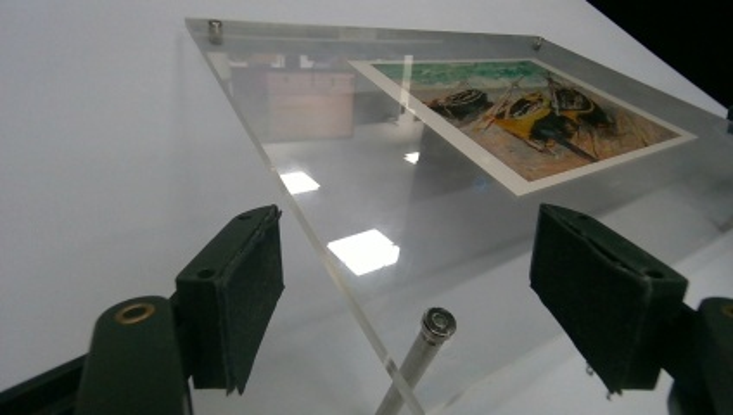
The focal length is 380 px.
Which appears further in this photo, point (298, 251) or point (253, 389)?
point (298, 251)

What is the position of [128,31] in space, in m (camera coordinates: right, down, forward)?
(-0.136, -0.101, 0.213)

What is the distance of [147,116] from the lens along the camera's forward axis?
18.0 centimetres

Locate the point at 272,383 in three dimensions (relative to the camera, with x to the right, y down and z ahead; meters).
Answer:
(-0.032, 0.060, 0.128)

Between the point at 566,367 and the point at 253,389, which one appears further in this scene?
the point at 566,367

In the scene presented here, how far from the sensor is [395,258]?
17.3 cm

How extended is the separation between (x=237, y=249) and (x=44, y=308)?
0.096 m

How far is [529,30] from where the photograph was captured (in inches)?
15.96

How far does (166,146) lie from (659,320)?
187mm

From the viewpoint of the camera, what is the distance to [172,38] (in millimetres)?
220

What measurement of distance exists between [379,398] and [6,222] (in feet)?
0.485

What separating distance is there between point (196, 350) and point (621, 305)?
77 mm

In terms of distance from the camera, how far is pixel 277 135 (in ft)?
0.655

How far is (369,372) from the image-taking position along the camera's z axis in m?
0.140

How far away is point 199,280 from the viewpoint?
63 mm

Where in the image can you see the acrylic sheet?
[363, 251]

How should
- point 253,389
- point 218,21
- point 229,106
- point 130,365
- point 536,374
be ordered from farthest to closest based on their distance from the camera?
1. point 218,21
2. point 229,106
3. point 536,374
4. point 253,389
5. point 130,365

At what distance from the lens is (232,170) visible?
0.579ft
